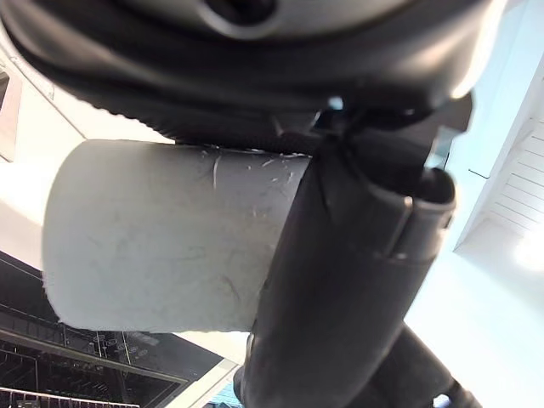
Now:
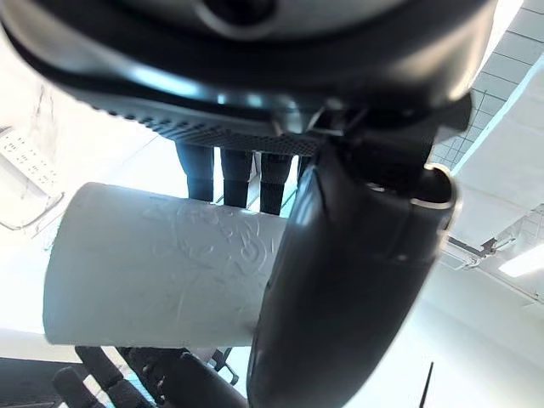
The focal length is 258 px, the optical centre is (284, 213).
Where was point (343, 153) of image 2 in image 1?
on the gripper
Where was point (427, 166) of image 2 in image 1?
on the gripper
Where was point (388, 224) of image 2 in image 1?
on the gripper
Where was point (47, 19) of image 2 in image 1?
on the gripper
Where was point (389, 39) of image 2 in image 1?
on the gripper
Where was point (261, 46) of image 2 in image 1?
on the gripper
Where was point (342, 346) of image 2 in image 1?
on the gripper
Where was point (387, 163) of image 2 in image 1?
on the gripper
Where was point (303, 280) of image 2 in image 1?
on the gripper
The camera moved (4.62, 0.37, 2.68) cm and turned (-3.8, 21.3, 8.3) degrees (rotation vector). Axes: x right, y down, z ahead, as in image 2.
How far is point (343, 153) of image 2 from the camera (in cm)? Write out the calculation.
Same point in image 1: it moves with the camera, so can't triangulate
Depth by eye ≈ 5.3 cm
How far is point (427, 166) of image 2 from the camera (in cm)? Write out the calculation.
Same point in image 1: it moves with the camera, so can't triangulate
Depth by eye ≈ 5.5 cm
